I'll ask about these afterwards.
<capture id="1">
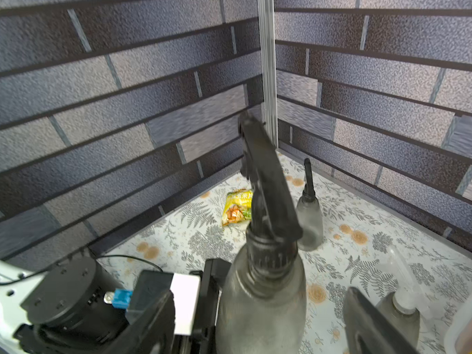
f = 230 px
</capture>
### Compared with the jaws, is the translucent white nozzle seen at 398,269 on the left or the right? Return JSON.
{"result": "right"}

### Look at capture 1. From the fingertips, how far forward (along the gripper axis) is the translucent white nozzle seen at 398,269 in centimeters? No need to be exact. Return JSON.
{"result_cm": 19}

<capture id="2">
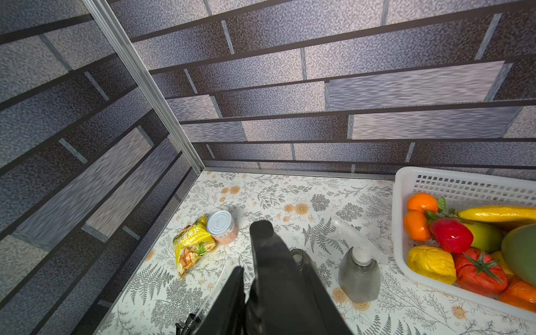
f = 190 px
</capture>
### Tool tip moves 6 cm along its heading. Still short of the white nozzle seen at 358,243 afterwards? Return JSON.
{"result": true}

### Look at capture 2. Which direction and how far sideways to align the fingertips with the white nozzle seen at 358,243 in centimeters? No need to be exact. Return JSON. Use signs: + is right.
{"right_cm": 14}

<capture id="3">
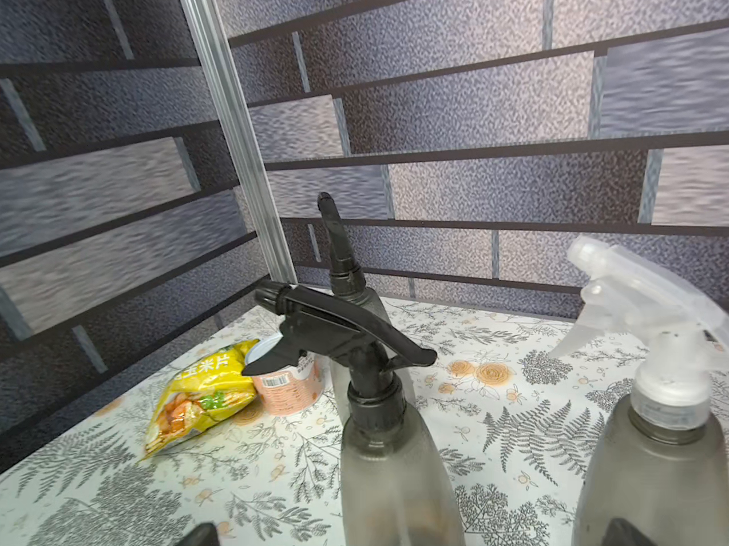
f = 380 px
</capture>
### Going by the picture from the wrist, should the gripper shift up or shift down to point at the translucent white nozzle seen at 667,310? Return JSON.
{"result": "up"}

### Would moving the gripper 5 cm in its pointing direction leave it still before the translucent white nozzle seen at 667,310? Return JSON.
{"result": true}

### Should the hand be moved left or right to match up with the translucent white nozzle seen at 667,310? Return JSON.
{"result": "right"}

